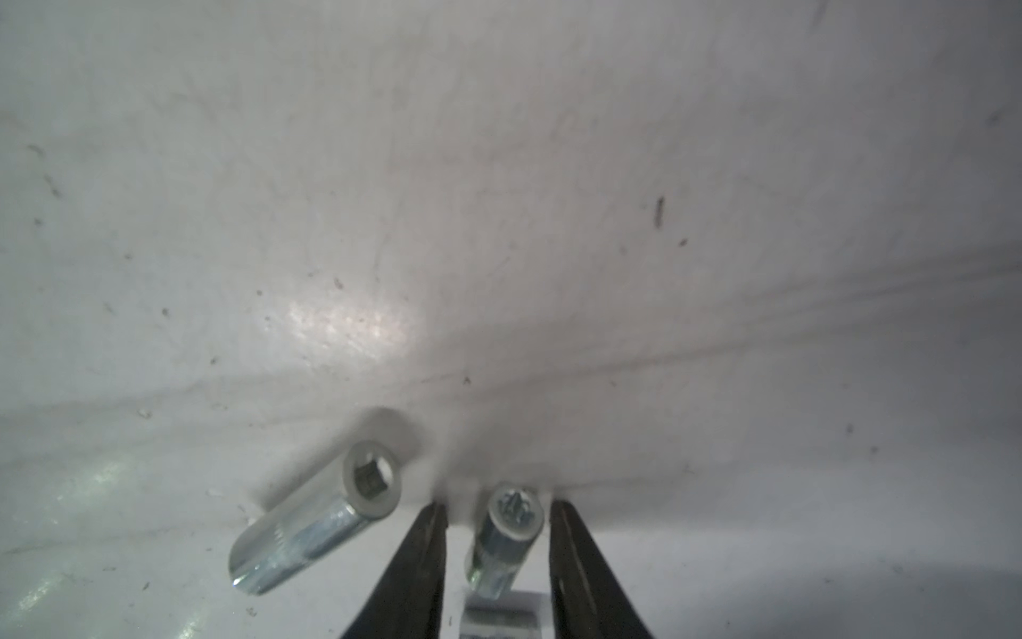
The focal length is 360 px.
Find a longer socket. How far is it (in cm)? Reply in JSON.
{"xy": [318, 525], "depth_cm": 7.8}
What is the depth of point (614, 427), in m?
0.08
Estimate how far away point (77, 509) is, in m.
0.10
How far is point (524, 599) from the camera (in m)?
0.11
